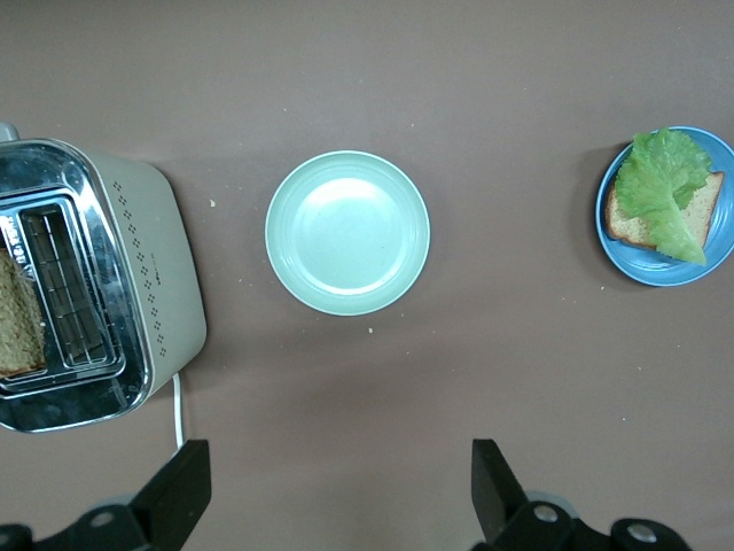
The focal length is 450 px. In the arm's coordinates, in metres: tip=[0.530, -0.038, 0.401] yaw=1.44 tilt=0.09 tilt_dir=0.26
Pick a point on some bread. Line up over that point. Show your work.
Bread: at (21, 321)
Going straight down, the gripper lands at: (351, 276)
Error right in the image ≈ -0.282 m
Error up in the image ≈ -0.006 m
Image right, in the arm's axes = (cos(yaw), sin(yaw)) = (cos(1.44), sin(1.44)) = (0.130, 0.991)
Image up, in the arm's axes = (-sin(yaw), cos(yaw)) = (-0.991, 0.130)
Move = error right × image right + error up × image up = -0.282 × (0.130, 0.991) + (-0.006) × (-0.991, 0.130) = (-0.031, -0.280) m
Target = tip + move = (0.530, -0.038) + (-0.031, -0.280) = (0.499, -0.318) m
Distance to move = √((-0.031)² + (-0.280)²) = 0.282 m
Already lined up (within 0.02 m)? 0.282 ≥ 0.02, so no
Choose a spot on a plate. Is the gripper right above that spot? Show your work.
Plate: at (348, 229)
Going straight down, the gripper lands at: (351, 276)
Error right in the image ≈ -0.004 m
Error up in the image ≈ 0.059 m
Image right, in the arm's axes = (cos(yaw), sin(yaw)) = (cos(1.44), sin(1.44)) = (0.130, 0.991)
Image up, in the arm's axes = (-sin(yaw), cos(yaw)) = (-0.991, 0.130)
Move = error right × image right + error up × image up = -0.004 × (0.130, 0.991) + 0.059 × (-0.991, 0.130) = (-0.059, 0.004) m
Target = tip + move = (0.530, -0.038) + (-0.059, 0.004) = (0.471, -0.034) m
Distance to move = √((-0.059)² + 0.004²) = 0.059 m
Lined up (within 0.02 m)? 0.059 ≥ 0.02, so no
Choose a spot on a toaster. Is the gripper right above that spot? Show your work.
Toaster: at (93, 226)
Going straight down, the gripper lands at: (351, 276)
Error right in the image ≈ -0.213 m
Error up in the image ≈ 0.075 m
Image right, in the arm's axes = (cos(yaw), sin(yaw)) = (cos(1.44), sin(1.44)) = (0.130, 0.991)
Image up, in the arm's axes = (-sin(yaw), cos(yaw)) = (-0.991, 0.130)
Move = error right × image right + error up × image up = -0.213 × (0.130, 0.991) + 0.075 × (-0.991, 0.130) = (-0.102, -0.201) m
Target = tip + move = (0.530, -0.038) + (-0.102, -0.201) = (0.428, -0.239) m
Distance to move = √((-0.102)² + (-0.201)²) = 0.225 m
Lined up (within 0.02 m)? 0.225 ≥ 0.02, so no
